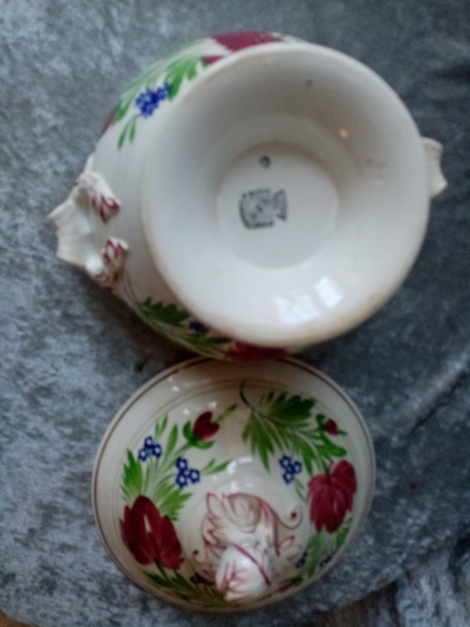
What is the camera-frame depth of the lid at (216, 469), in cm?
34.6
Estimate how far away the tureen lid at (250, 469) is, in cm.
34.6
